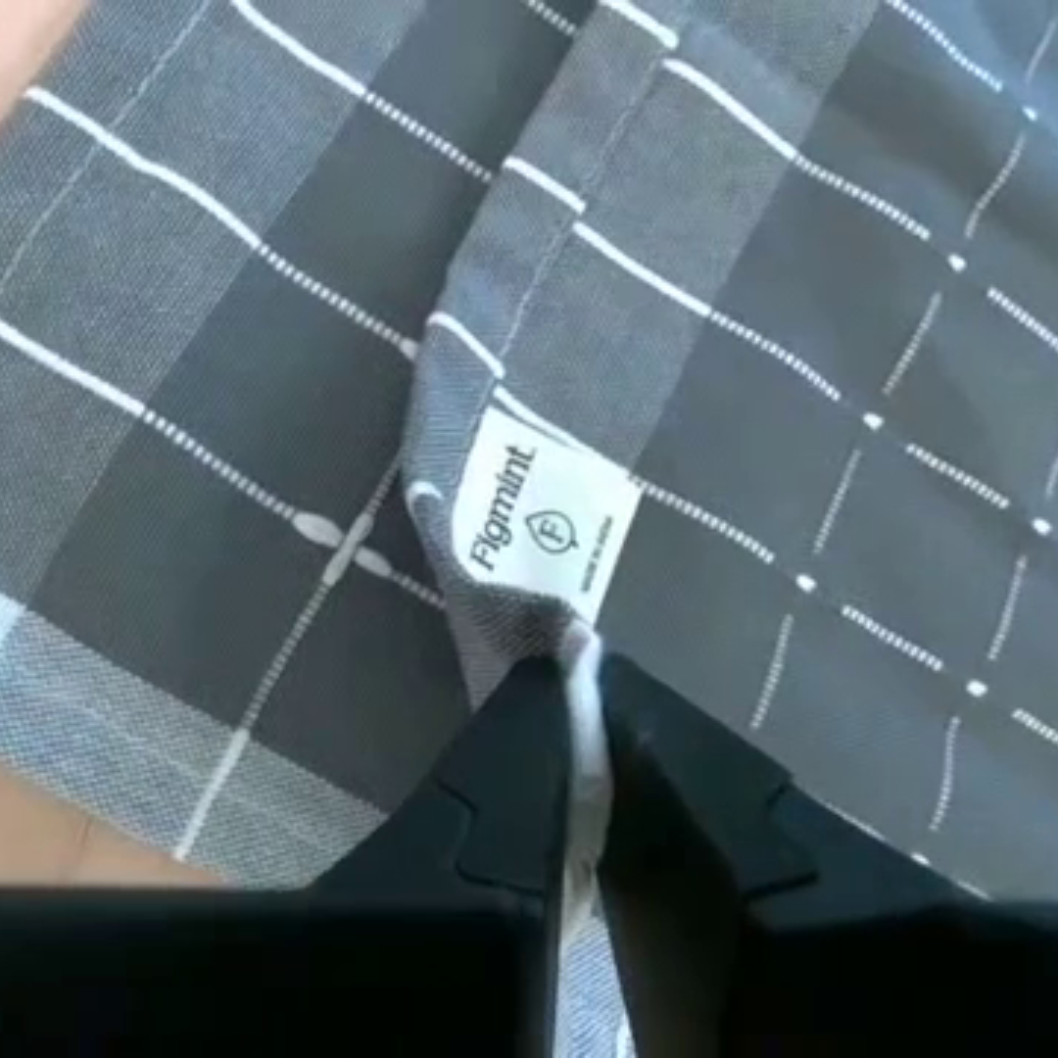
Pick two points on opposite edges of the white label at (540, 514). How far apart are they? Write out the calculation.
Actual size ≈ 2.6 cm
Opposite edges: (463, 486), (623, 546)
Size in pixels = √((623 − 463)² + (546 − 486)²) = 171 px
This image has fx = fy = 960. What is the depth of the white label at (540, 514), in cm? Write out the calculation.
Distance = focal length × actual size ÷ size in pixels = 960 × 2.6 ÷ 171 = 14.6 cm
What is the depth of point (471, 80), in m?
0.15
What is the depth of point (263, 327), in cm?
13.9
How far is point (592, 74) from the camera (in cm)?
15.6
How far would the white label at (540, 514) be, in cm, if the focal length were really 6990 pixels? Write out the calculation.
Distance = focal length × actual size ÷ size in pixels = 6990 × 2.6 ÷ 171 = 106.3 cm
